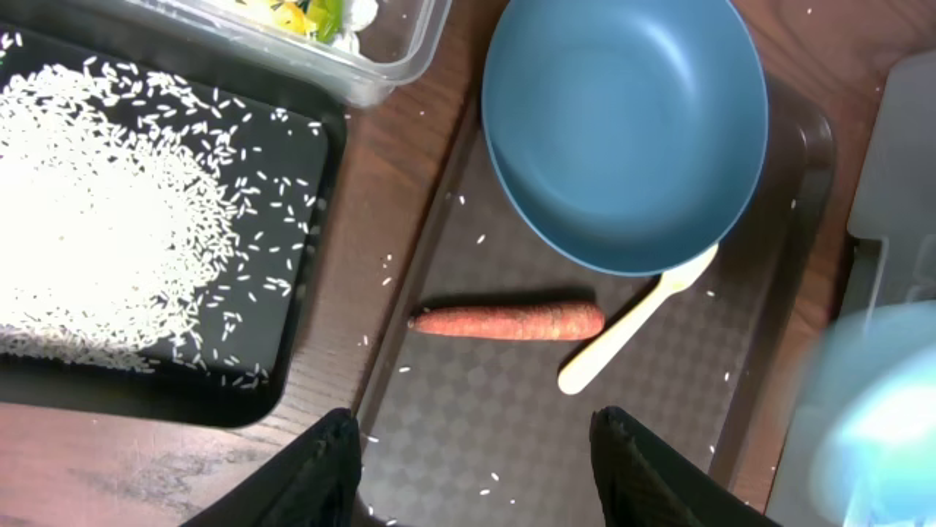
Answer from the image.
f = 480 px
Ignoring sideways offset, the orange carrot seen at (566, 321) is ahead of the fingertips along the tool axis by 8 in.
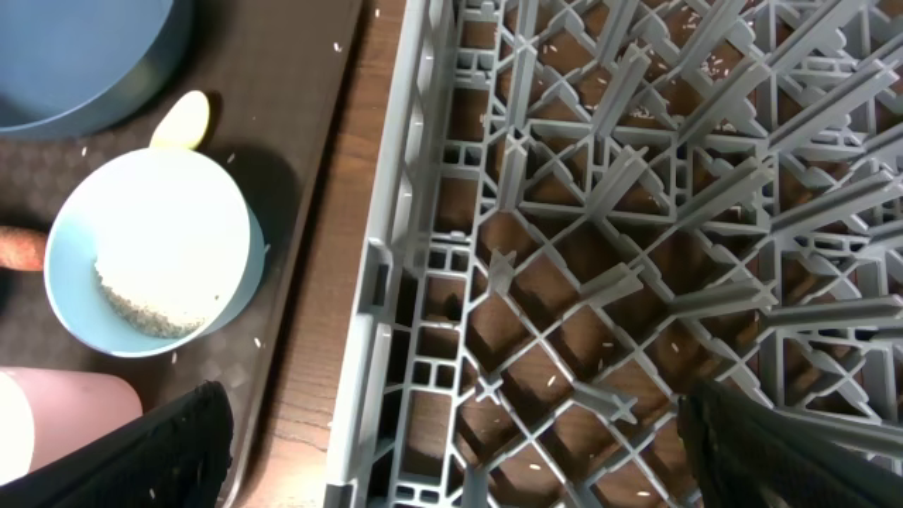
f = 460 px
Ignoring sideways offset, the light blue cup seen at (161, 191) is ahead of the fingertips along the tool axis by 8 in.
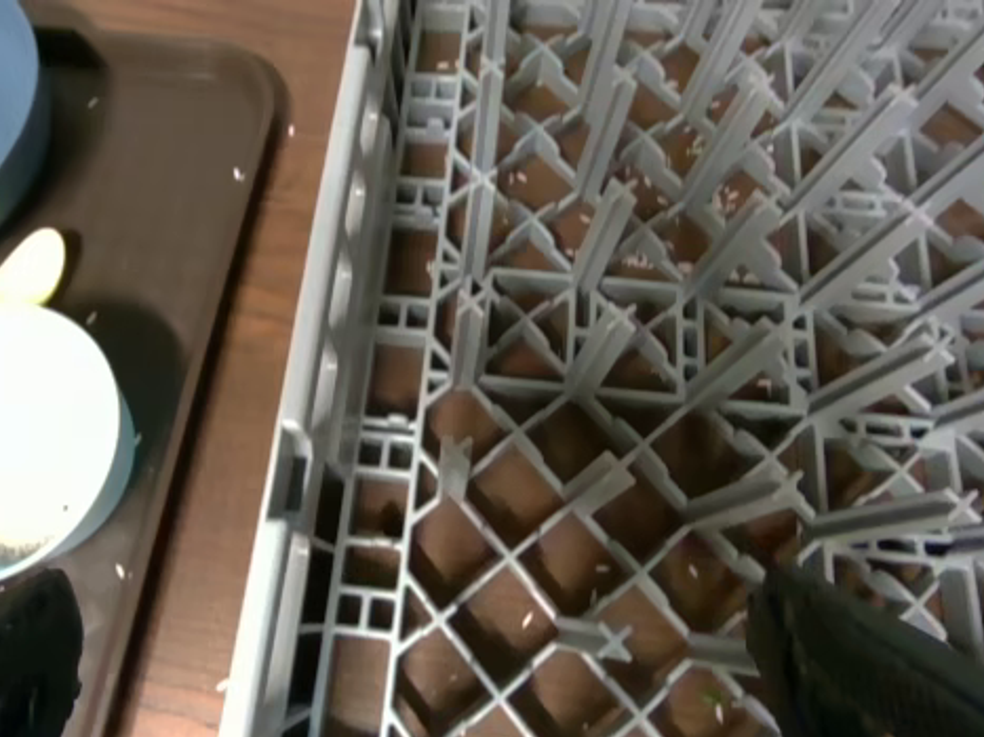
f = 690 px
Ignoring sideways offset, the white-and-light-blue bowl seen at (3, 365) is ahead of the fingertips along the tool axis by 8 in.
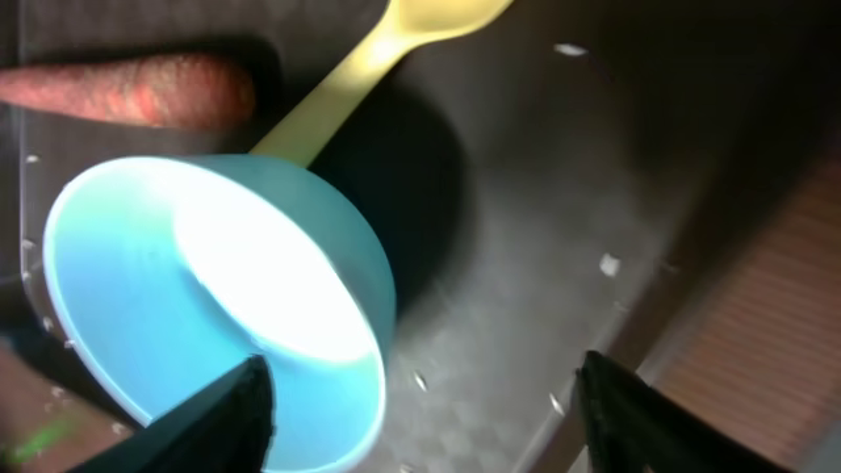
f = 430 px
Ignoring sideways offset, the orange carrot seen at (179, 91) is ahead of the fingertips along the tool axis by 3 in.
